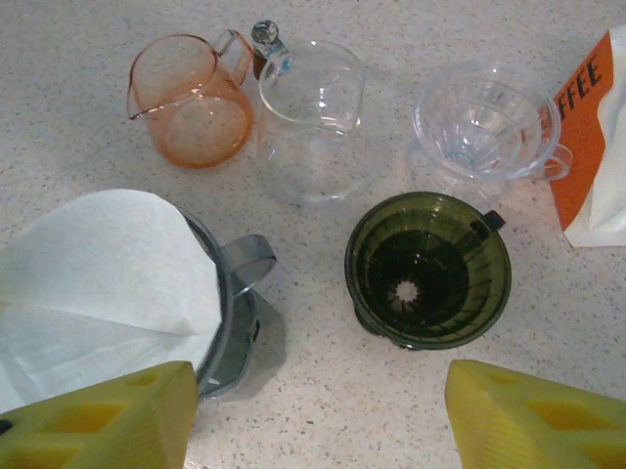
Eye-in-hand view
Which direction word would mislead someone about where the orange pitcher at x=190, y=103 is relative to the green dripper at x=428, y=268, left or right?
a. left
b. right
b.
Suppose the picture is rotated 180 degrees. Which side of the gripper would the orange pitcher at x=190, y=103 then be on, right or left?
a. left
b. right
b.
